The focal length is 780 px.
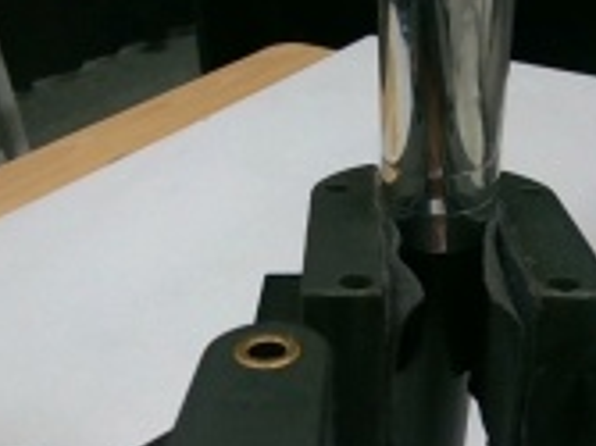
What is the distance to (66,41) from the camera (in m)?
2.381

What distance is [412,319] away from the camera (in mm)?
94

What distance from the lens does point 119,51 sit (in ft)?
8.280

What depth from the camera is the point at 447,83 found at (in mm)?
92

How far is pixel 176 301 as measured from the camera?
1.160ft

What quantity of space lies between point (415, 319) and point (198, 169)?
1.257ft

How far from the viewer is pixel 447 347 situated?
10.2 centimetres

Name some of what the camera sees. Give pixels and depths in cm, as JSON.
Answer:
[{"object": "slim black pen-like rod", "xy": [422, 444], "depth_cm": 10.6}]

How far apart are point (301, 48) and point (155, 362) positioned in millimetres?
443

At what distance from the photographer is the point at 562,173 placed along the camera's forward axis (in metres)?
0.433

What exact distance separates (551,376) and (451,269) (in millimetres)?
24

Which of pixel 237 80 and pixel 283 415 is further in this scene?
pixel 237 80

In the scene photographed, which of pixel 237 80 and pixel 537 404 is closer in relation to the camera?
pixel 537 404

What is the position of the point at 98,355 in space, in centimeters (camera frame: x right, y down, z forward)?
(-8.2, 5.5, 32.6)

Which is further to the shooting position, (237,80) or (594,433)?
(237,80)

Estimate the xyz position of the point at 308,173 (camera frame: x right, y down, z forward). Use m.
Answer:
(0.008, -0.029, 0.454)

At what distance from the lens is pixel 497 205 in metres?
0.103
